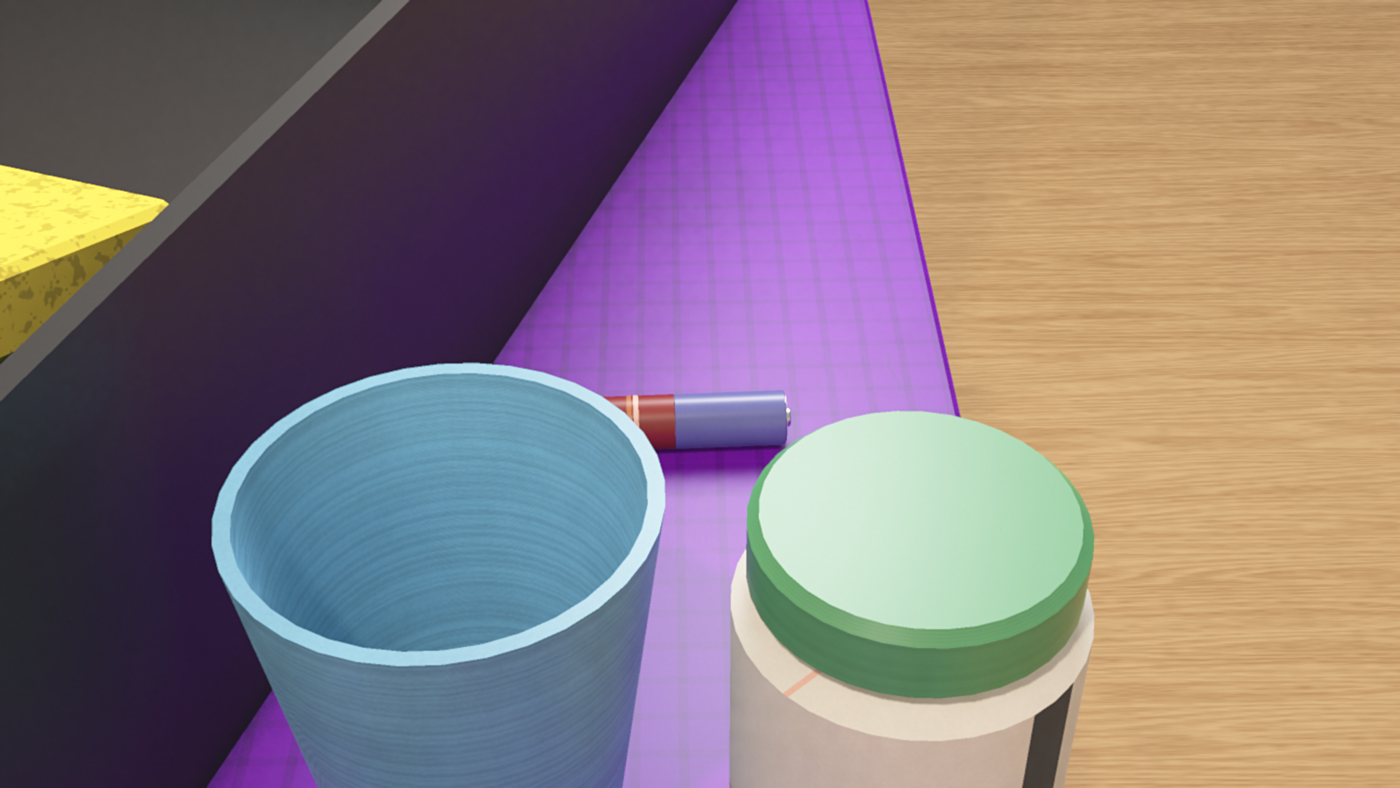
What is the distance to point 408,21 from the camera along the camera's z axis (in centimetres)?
38.5

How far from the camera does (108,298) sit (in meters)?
0.293

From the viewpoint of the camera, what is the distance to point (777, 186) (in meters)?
0.549

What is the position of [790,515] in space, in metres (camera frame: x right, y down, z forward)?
(0.015, 0.019, 0.272)

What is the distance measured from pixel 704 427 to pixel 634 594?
0.503 ft

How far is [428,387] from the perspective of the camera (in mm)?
325

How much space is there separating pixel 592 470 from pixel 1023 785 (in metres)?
0.100

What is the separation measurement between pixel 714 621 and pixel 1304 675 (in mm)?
1248

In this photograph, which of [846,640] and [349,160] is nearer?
[846,640]

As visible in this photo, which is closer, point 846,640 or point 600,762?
point 846,640

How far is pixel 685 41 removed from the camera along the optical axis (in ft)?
1.964

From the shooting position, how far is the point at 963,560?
264 millimetres

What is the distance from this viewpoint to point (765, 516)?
0.893 feet

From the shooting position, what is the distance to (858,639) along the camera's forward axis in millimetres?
255

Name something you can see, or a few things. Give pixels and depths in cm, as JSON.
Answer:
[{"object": "jar", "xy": [909, 611], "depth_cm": 25.5}]

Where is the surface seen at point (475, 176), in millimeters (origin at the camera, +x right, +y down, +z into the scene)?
(-58, -56, 439)

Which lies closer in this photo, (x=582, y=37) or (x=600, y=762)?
(x=600, y=762)

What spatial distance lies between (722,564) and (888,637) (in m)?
0.160
